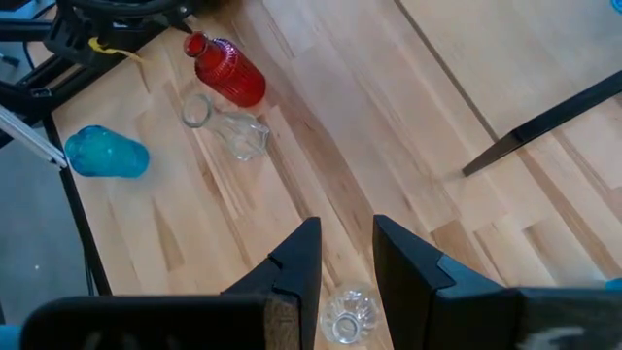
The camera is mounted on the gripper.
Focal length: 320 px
distance from fingertips to the red vase at (x=225, y=69)	321 mm
the blue vase at (x=104, y=155) along-axis offset from fingertips	304 mm
lateral gap from the jaws to the blue vase at (x=104, y=155)	left: 294 mm
